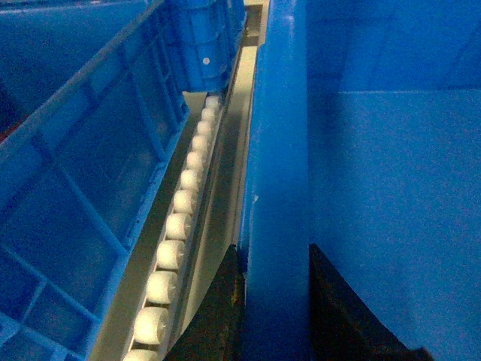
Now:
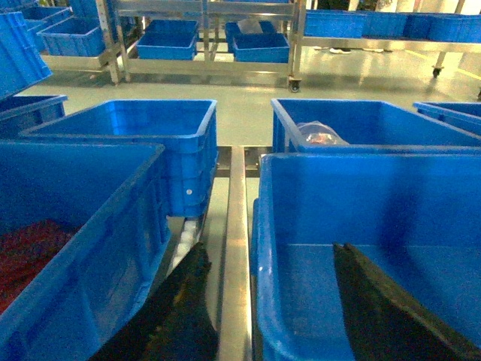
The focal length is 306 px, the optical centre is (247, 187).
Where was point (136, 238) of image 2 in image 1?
[140, 115]
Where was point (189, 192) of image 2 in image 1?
[207, 61]
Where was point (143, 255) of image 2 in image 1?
[153, 135]
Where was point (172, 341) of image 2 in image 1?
on the gripper
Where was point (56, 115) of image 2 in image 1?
out of view
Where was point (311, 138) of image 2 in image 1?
out of view
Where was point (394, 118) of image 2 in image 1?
out of view
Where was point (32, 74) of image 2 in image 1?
out of view
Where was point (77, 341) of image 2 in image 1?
[74, 224]
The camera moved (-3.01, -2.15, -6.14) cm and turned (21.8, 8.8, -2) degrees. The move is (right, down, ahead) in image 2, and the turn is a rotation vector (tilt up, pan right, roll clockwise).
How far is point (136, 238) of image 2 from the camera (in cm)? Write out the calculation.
Same point in image 1: (140, 115)
Lens distortion: small
Without the rotation = (140, 115) rotated by (-21.8, -8.8, 2) degrees = (87, 228)
Parallax in x = 87 - 136 = -49 px
Pixels from centre = 87 - 247 = -160 px
Depth = (focal length * move right - pixels from centre * move ahead) / parallax = (306 * (-3.01) - (-160) * (-6.14)) / (-49) = (-921.06 - 982.4) / (-49) = -1903.46 / (-49) = 38.8 cm
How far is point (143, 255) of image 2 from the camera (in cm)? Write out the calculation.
Same point in image 1: (153, 135)
Lens distortion: small
Without the rotation = (153, 135) rotated by (-21.8, -8.8, 2) degrees = (97, 249)
Parallax in x = 97 - 143 = -46 px
Pixels from centre = 97 - 247 = -150 px
Depth = (focal length * move right - pixels from centre * move ahead) / parallax = (306 * (-3.01) - (-150) * (-6.14)) / (-46) = (-921.06 - 921) / (-46) = -1842.06 / (-46) = 40.0 cm
